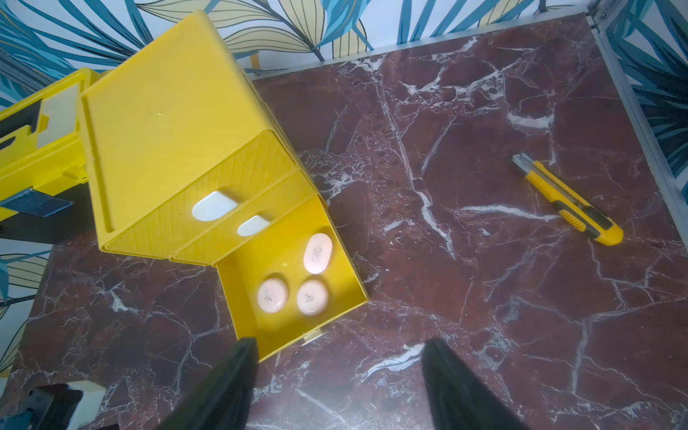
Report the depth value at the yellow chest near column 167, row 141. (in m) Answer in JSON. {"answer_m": 0.243}
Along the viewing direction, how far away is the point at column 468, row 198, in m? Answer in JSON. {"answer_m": 0.381}
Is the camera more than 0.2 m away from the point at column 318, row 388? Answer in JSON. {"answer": true}
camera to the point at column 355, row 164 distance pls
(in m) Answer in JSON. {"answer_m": 0.440}
